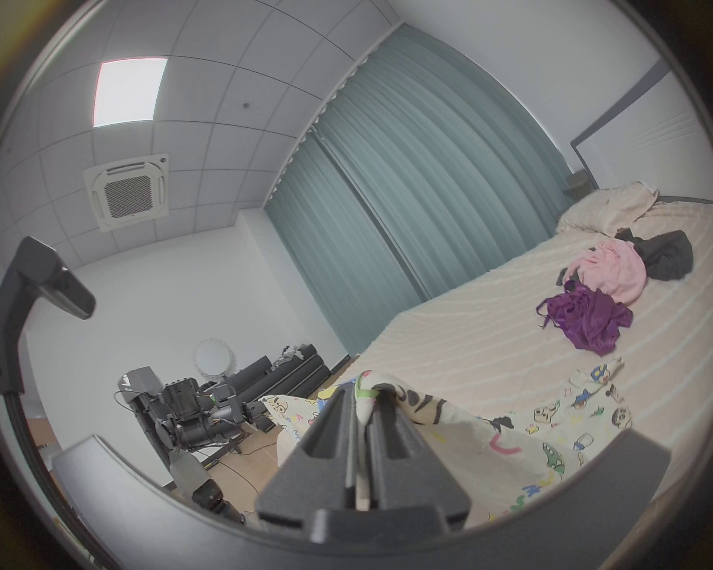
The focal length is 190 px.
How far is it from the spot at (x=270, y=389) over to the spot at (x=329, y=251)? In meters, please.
1.87
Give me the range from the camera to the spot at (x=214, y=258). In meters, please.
2.55
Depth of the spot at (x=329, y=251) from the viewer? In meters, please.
2.46
